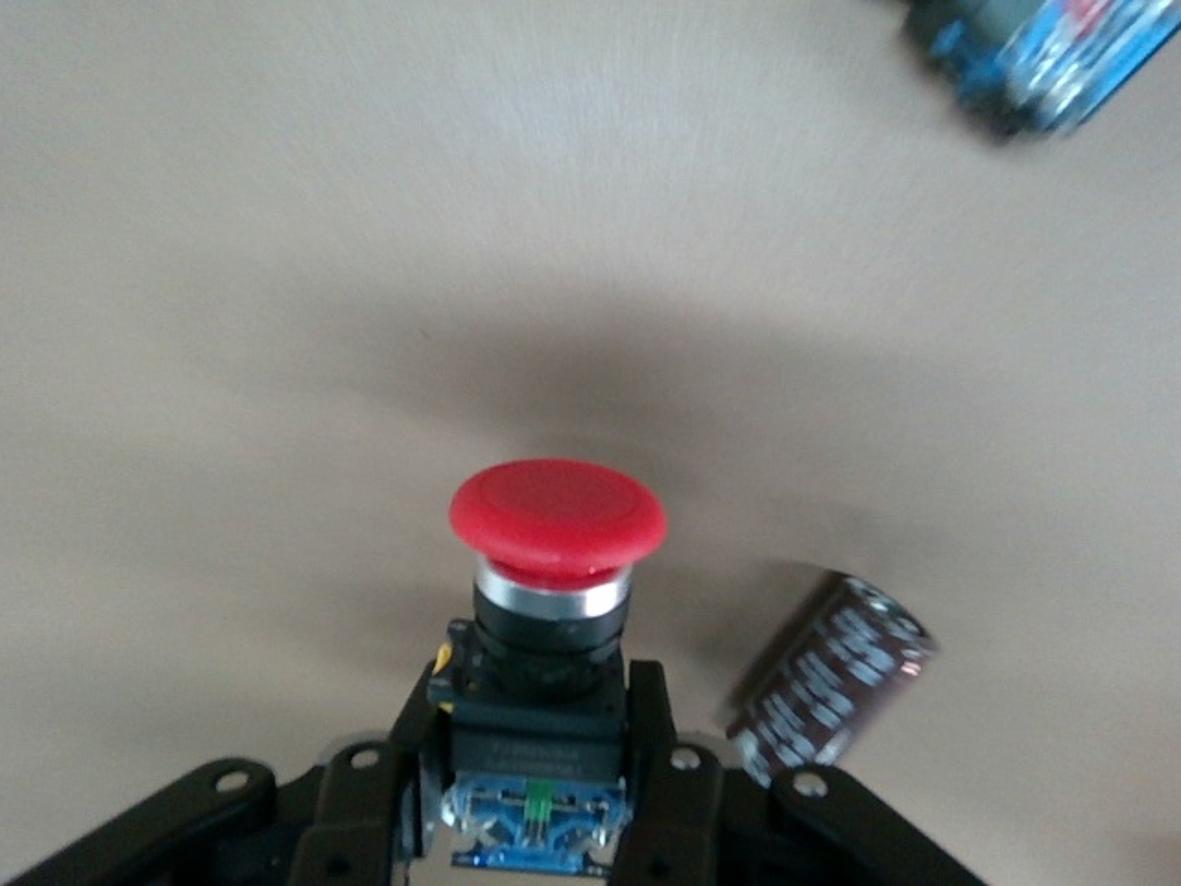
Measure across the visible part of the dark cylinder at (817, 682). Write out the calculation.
True span: about 3.6 cm
Endpoints: (770, 640), (866, 726)
Apparent span = sqrt((866 - 770)^2 + (726 - 640)^2) = 129 px
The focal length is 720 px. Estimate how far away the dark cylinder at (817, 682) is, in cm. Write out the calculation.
Depth = focal length * true span / apparent span = 720 * 3.6 / 129 = 20.1 cm
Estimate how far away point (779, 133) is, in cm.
17.5
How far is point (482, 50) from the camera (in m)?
0.172
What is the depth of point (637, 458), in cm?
20.1
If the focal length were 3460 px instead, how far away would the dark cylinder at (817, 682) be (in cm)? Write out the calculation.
Depth = focal length * true span / apparent span = 3460 * 3.6 / 129 = 96.6 cm
